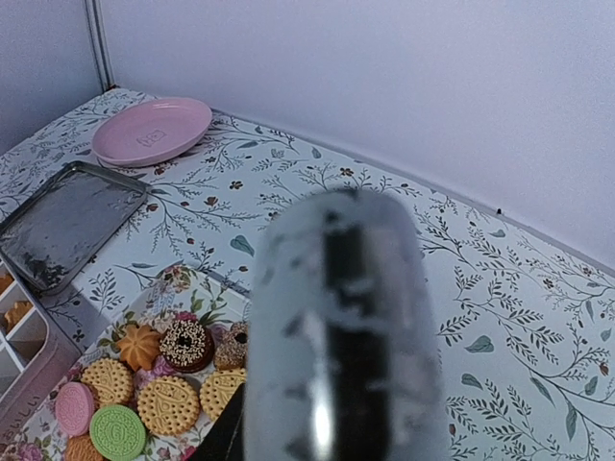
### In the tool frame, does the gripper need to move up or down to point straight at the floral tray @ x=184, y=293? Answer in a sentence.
To aim directly at the floral tray @ x=184, y=293, the end effector must shift, in its own frame, down.

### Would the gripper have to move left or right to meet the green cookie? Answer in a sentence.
Horizontally, the green cookie is offset from the gripper to the left.

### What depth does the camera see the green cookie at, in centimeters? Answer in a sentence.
The green cookie appears at a camera distance of 17.9 centimeters.

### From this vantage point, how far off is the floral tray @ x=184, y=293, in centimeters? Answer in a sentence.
The range from the camera to the floral tray is 28.4 centimeters.

